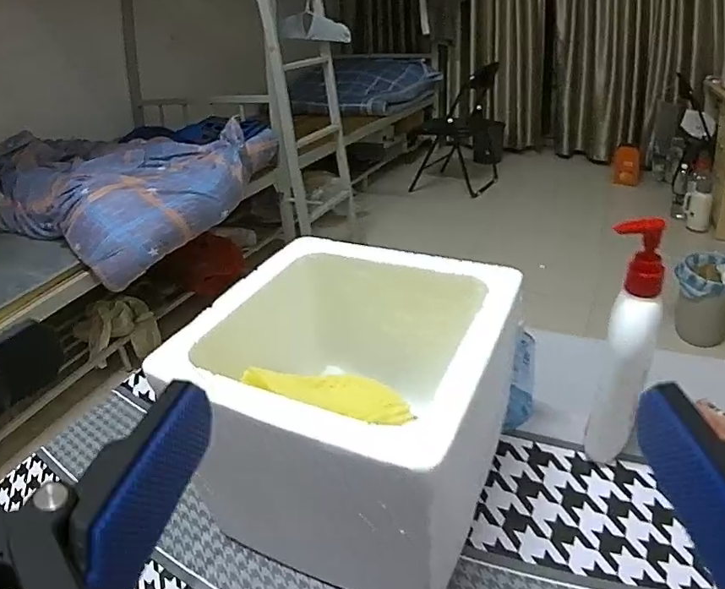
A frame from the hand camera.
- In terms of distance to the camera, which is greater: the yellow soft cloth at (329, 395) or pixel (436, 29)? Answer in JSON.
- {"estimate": "pixel (436, 29)"}
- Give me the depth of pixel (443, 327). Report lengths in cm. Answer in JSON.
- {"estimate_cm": 35.2}
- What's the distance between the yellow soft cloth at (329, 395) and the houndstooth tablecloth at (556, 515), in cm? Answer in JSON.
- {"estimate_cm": 18.7}
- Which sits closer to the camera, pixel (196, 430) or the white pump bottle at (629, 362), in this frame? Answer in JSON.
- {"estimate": "pixel (196, 430)"}
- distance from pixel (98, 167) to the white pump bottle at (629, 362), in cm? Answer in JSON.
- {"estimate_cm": 164.7}
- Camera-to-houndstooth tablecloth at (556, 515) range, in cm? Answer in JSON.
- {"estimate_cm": 33.3}
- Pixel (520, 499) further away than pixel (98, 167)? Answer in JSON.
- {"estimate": false}
